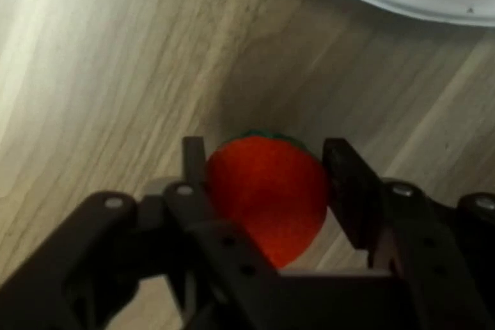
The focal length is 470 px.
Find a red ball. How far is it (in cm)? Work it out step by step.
Position in the image: (267, 196)
Endpoints: (224, 144), (317, 234)
Span in pixels = √((317 − 224)² + (234 − 144)²) = 129 px
Real span ≈ 4.2 cm
Depth = focal length × real span ÷ span in pixels = 470 × 4.2 ÷ 129 = 15.3 cm
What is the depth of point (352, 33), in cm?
17.5
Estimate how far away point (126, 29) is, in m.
0.181
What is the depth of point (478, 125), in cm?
18.4
